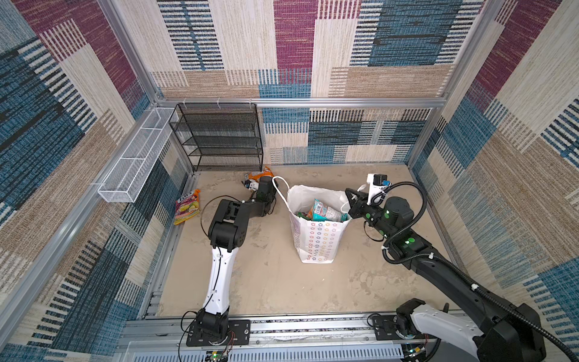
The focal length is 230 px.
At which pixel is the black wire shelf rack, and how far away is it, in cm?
(215, 137), 113.2 cm
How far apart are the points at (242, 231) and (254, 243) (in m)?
0.326
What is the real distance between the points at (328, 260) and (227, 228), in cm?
44.7
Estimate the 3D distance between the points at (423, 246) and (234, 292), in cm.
64.2
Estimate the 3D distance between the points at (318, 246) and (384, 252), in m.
0.263
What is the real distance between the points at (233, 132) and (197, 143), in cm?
18.7
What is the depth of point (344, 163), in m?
1.292
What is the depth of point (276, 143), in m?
1.176
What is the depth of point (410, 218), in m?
0.565
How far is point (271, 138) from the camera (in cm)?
115.0
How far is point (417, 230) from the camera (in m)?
0.997
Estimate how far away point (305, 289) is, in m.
0.841
